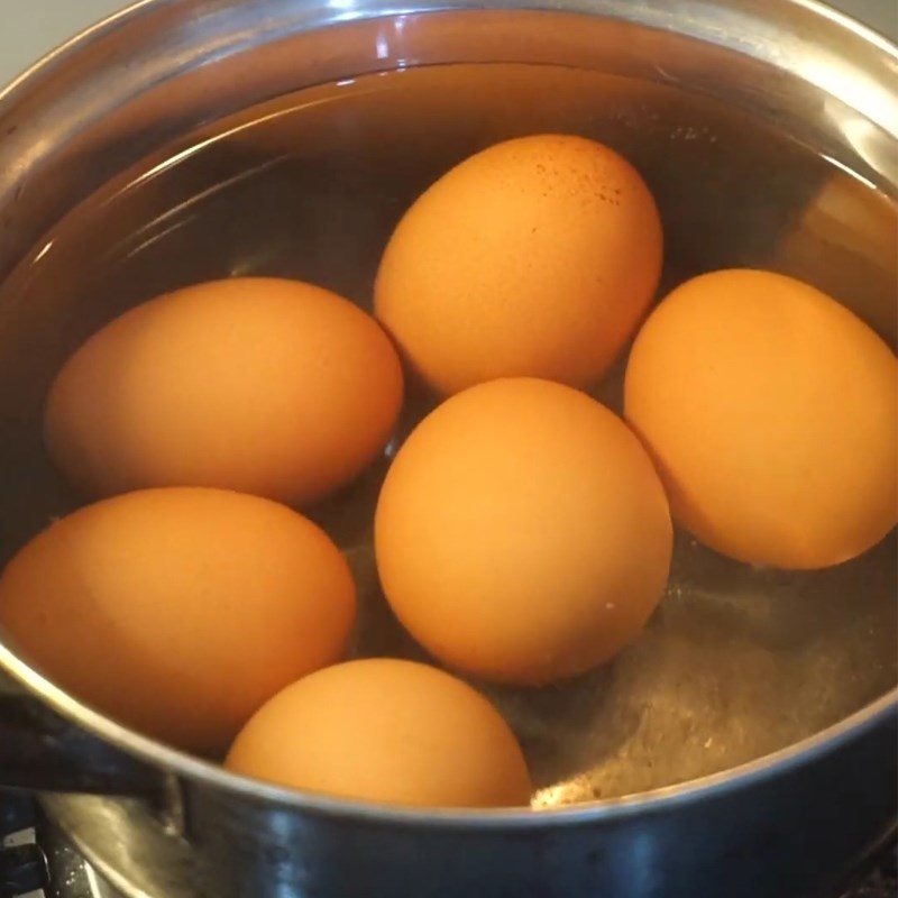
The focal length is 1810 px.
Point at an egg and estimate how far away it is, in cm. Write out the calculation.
Location: (227, 392)
Edges: (48, 412), (399, 375)
Size in the image = sqrt((399 - 48)^2 + (412 - 375)^2) = 353 px
Actual size ≈ 5.7 cm
Depth = focal length * actual size / size in the image = 1810 * 5.7 / 353 = 29.2 cm
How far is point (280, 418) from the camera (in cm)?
29.0
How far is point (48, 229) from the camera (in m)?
0.317
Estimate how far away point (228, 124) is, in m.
0.337
